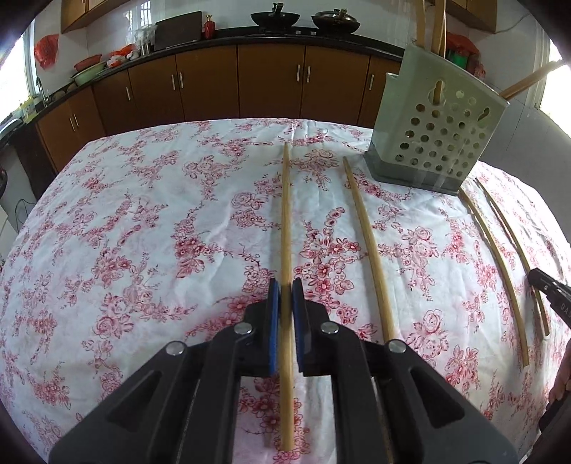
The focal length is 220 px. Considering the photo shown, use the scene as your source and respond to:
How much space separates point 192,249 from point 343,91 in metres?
1.345

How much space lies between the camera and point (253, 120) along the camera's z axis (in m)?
0.290

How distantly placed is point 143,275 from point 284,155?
178mm

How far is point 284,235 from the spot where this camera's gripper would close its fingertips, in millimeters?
43

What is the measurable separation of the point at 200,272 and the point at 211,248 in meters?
0.020

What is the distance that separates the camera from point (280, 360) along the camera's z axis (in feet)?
0.341

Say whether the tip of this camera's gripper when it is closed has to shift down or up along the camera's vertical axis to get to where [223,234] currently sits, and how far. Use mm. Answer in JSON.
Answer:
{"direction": "up", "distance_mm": 34}

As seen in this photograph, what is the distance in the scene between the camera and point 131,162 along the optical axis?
218mm

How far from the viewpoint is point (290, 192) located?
18.9 cm

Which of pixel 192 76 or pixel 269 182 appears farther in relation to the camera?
pixel 192 76

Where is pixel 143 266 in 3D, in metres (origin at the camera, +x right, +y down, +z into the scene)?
(-0.101, 0.024, 0.134)

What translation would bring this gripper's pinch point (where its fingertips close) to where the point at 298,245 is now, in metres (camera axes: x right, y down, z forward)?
(0.010, -0.026, 0.023)

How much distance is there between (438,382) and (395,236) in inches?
5.31

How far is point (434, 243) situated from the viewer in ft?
0.529

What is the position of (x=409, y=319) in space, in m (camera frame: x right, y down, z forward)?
(0.083, 0.057, 0.120)

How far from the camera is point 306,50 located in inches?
35.34

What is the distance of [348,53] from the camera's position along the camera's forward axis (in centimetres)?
89.3

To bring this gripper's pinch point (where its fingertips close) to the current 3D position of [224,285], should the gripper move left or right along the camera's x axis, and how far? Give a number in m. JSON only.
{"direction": "left", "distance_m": 0.037}

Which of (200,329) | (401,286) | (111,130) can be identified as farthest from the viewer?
(111,130)

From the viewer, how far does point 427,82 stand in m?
0.118

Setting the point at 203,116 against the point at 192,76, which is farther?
the point at 203,116

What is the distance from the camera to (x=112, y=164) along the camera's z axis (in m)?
0.219

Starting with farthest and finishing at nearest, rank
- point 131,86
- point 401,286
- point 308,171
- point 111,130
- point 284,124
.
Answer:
1. point 111,130
2. point 131,86
3. point 284,124
4. point 308,171
5. point 401,286

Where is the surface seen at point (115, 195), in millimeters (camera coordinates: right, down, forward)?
(-180, -40, 180)

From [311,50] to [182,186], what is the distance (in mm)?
1225

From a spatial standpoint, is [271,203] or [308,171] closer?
[271,203]

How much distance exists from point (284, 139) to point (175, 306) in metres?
0.218
